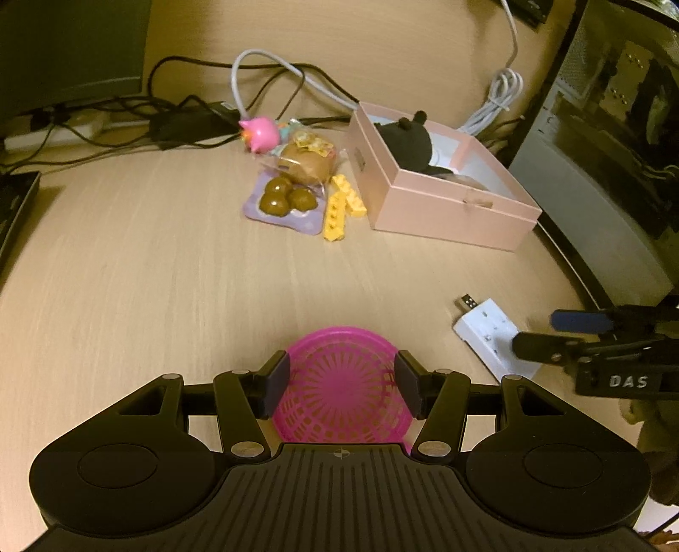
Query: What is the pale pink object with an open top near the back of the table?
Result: It is a box.
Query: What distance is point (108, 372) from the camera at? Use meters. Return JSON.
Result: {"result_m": 0.161}
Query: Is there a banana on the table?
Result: No, there is no banana on the table.
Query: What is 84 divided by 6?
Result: 84 divided by 6 is 14.
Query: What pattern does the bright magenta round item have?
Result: Small holes radiating from the centre
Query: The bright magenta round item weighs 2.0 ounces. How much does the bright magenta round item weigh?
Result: The bright magenta round item weighs 2.0 ounces.
